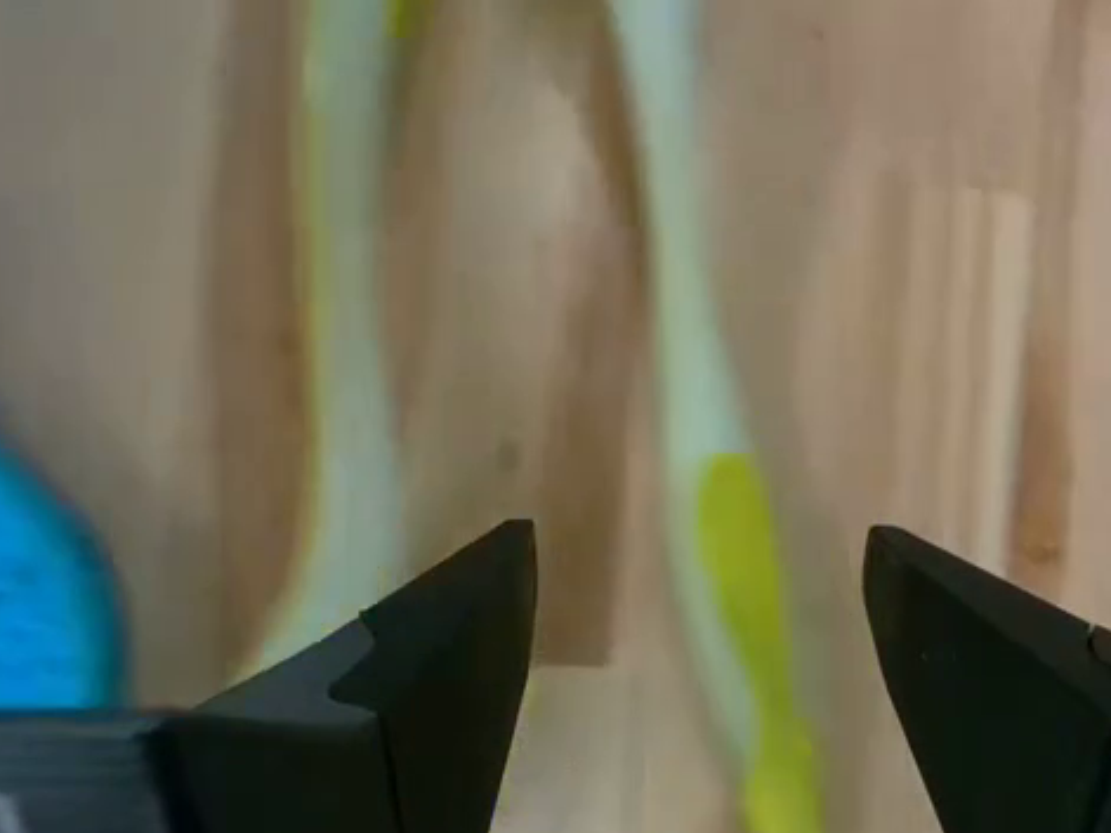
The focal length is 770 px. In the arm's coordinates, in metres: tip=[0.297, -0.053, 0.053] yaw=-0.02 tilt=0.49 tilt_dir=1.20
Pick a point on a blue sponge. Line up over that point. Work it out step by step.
Blue sponge: pixel (5, 645)
Where the gripper would land: (651, 551)
Gap right in the image ≈ -0.112 m
Gap up in the image ≈ -0.013 m
Image right, in the arm's axes = (cos(yaw), sin(yaw)) = (cos(-0.02), sin(-0.02)) = (1.000, -0.020)
Image up, in the arm's axes = (-sin(yaw), cos(yaw)) = (0.020, 1.000)
Move = gap right × image right + gap up × image up = -0.112 × (1.000, -0.020) + (-0.013) × (0.020, 1.000) = (-0.112, -0.011) m
Goal = tip + move = (0.297, -0.053) + (-0.112, -0.011) = (0.185, -0.064) m
Length of the move = √((-0.112)² + (-0.011)²) = 0.113 m
Lined up to begin with (within 0.02 m)? 0.113 ≥ 0.02, so no
